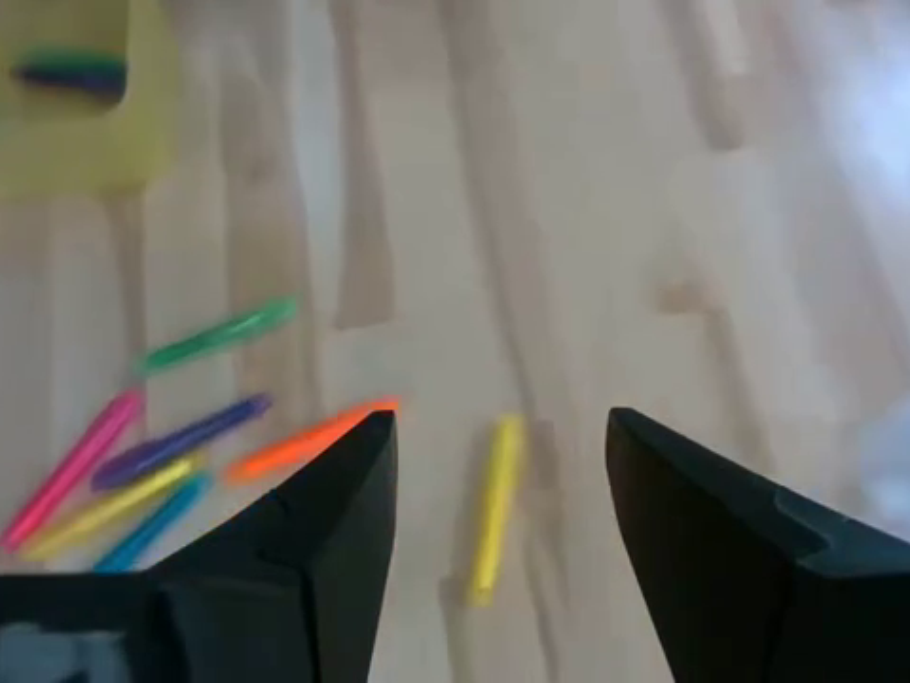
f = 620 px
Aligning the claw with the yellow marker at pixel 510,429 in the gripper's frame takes 2 centimeters right and 10 centimeters down.
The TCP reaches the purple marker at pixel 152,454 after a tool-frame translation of 16 centimeters left, 10 centimeters down and 16 centimeters forward.
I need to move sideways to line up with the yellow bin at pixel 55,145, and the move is 21 centimeters left.
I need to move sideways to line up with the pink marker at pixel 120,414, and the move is 18 centimeters left.
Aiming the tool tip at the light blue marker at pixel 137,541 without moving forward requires 16 centimeters left and 13 centimeters down.
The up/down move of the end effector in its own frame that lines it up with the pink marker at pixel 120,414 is 9 centimeters down.
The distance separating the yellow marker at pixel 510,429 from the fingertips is 20 centimeters.
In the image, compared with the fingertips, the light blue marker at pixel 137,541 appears lower.
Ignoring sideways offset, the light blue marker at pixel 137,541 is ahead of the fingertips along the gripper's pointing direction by 14 centimeters.
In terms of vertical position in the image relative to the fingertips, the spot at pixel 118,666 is further down.
